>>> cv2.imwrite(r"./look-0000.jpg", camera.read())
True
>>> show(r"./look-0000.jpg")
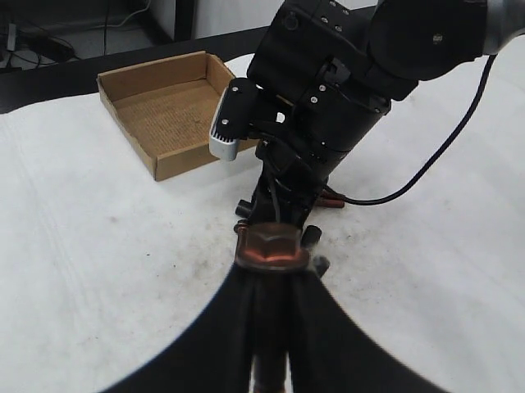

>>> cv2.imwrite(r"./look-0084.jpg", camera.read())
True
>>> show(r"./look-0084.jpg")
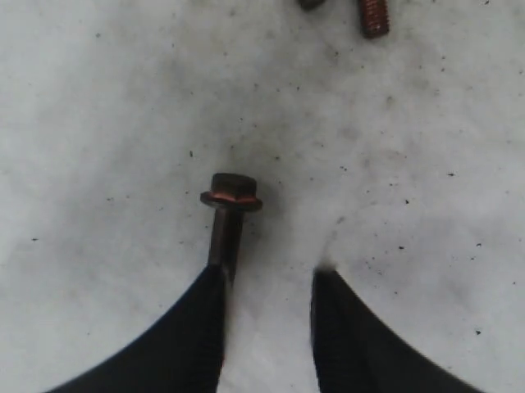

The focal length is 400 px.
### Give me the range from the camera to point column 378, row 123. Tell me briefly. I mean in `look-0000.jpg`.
The camera depth at point column 378, row 123 is 607 mm.

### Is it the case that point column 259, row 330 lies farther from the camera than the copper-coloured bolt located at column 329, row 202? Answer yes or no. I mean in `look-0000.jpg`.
no

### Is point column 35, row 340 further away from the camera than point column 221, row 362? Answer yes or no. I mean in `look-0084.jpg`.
yes

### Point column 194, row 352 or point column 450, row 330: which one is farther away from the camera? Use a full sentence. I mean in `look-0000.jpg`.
Of point column 194, row 352 and point column 450, row 330, the one farther from the camera is point column 450, row 330.

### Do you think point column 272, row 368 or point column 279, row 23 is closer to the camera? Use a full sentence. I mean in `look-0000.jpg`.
Between point column 272, row 368 and point column 279, row 23, the lens is nearest to point column 272, row 368.

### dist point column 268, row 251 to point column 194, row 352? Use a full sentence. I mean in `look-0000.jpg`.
The direct distance between point column 268, row 251 and point column 194, row 352 works out to 37 mm.

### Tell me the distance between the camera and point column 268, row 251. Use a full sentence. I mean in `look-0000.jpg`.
The camera sees point column 268, row 251 at a depth of 104 mm.

